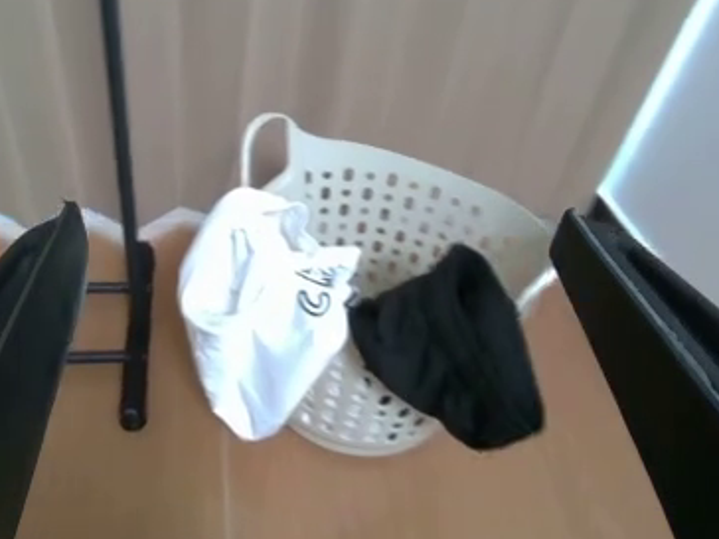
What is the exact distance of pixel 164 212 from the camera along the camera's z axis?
1.289m

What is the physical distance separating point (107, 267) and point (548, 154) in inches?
36.34

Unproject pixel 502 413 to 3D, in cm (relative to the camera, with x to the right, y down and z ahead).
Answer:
(14.9, 15.2, 70.6)

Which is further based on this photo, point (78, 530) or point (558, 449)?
point (558, 449)

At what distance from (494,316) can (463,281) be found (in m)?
0.063

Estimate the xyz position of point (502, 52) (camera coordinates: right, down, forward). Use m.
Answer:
(0.255, -0.394, 1.202)

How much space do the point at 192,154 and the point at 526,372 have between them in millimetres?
787

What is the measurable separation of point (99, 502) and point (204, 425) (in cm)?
18.9

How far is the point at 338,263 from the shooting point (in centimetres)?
81.3

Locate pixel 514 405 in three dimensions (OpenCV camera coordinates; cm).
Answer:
(16.1, 14.4, 70.8)

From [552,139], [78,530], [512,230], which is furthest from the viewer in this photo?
[552,139]

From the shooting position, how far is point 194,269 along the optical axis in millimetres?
804

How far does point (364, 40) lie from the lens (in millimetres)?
1110

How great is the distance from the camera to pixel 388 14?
109.5 centimetres

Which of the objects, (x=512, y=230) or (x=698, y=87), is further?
(x=698, y=87)

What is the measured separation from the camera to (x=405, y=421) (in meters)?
0.901

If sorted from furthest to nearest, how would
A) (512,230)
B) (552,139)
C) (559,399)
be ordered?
(552,139) → (559,399) → (512,230)

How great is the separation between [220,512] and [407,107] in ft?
2.601

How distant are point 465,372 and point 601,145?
2.831 ft

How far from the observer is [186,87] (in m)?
1.132

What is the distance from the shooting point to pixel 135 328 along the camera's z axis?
1.041 metres

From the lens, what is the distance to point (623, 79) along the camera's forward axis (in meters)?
1.294

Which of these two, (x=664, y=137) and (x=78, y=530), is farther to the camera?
(x=664, y=137)
